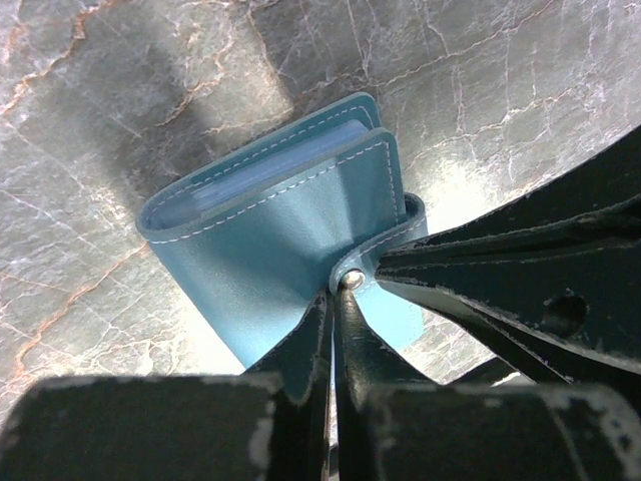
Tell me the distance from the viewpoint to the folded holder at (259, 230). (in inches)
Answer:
4.9 inches
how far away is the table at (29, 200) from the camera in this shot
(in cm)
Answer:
11.4 centimetres
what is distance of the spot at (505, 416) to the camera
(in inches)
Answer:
1.2 inches
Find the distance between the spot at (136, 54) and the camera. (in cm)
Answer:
10.4 centimetres
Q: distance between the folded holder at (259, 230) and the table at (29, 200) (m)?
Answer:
0.059 metres
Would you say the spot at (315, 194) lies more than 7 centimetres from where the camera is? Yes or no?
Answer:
yes
